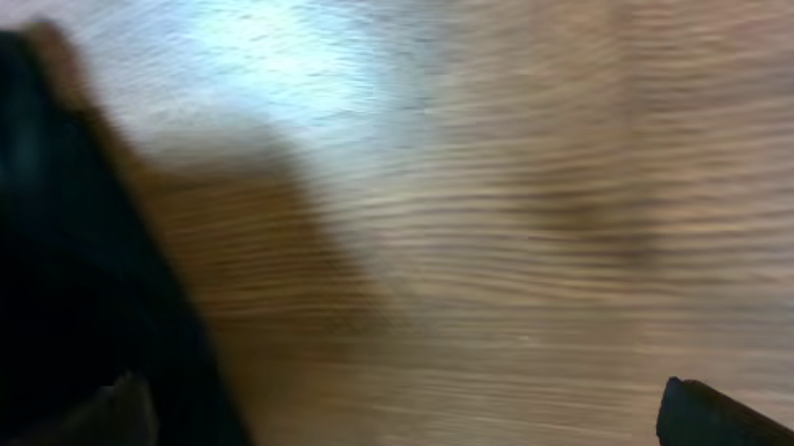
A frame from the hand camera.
In the gripper's forward direction, the gap from the tips to the dark cloth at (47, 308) measures 3.6 inches.
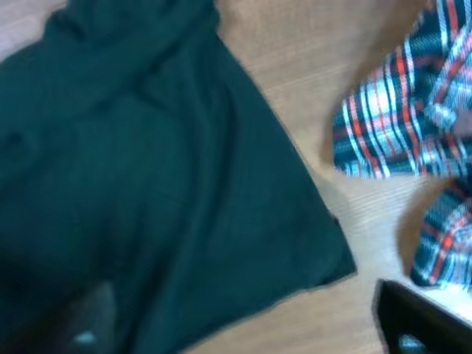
In the gripper's forward direction, the gap from the tips to the black fabric at (127, 182) measures 6.9 inches.
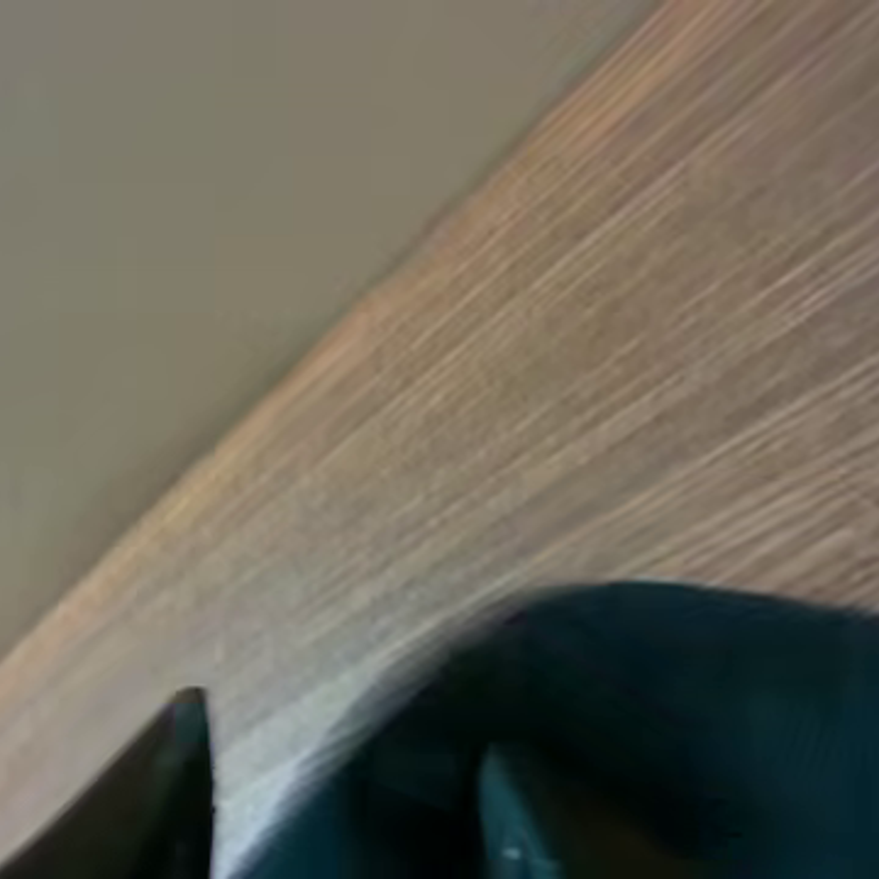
In the gripper's forward direction, the gap from the tips to the black fabric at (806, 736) measures 1.6 inches.
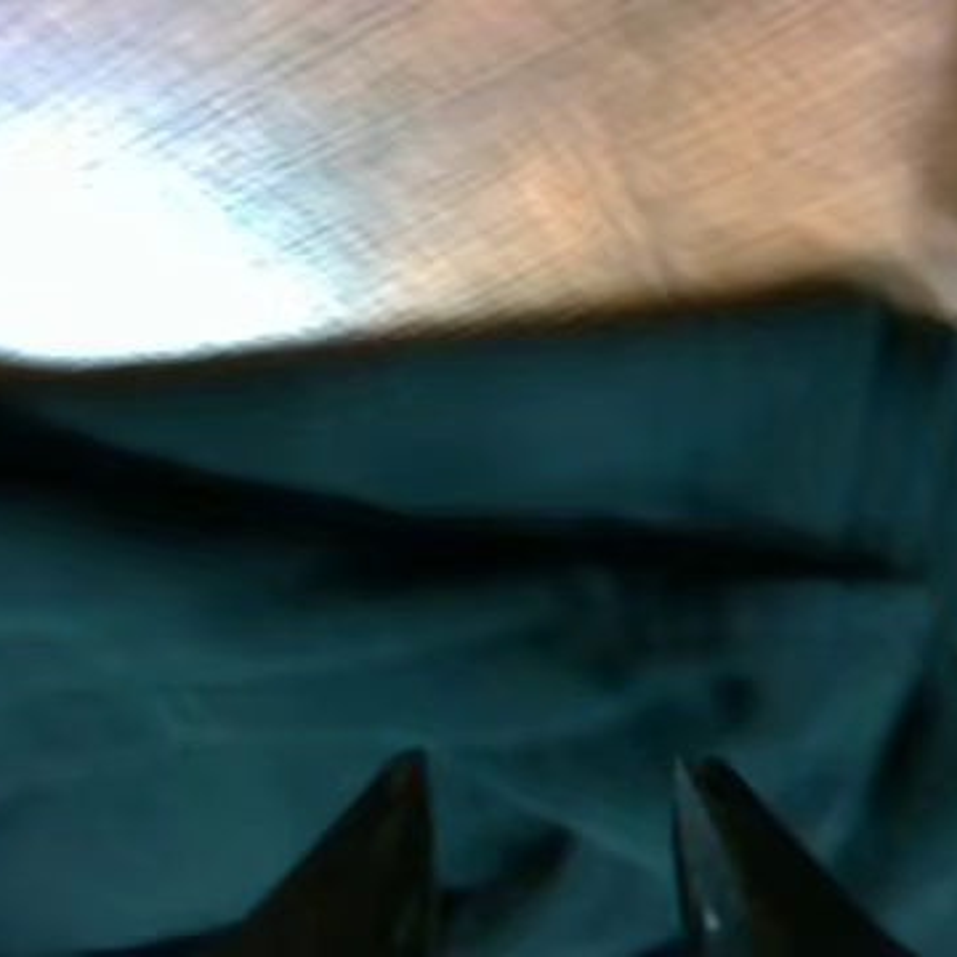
In the gripper's forward direction, the gap from the tips to the green garment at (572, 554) measures 2.1 inches.
